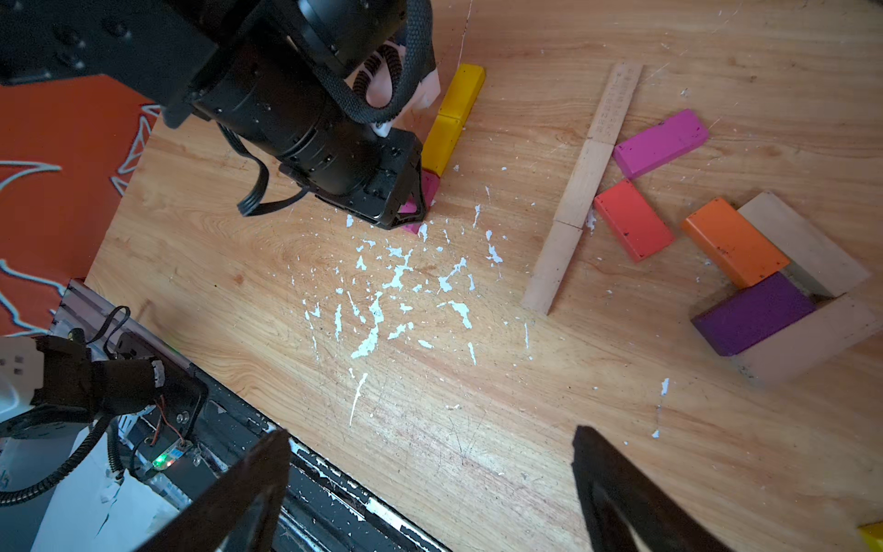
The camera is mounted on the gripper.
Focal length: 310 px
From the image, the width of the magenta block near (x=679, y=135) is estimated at 3.1 centimetres.
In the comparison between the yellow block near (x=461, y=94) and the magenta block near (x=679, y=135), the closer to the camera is the magenta block.
